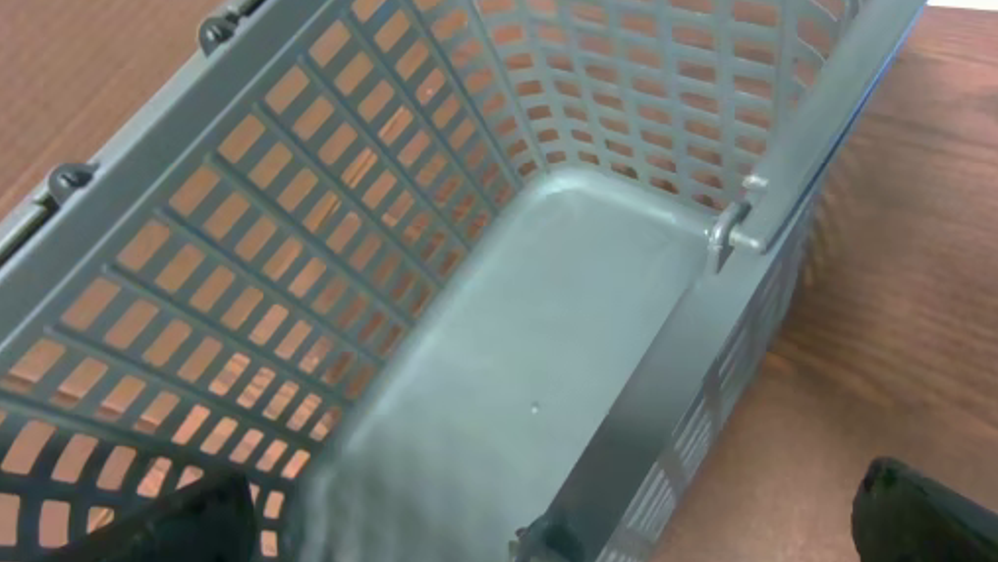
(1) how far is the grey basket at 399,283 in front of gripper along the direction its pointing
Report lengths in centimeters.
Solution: It's 34.0 cm.
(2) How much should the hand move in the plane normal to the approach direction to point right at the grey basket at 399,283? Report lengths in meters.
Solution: Go 0.110 m to the left and 0.143 m down.
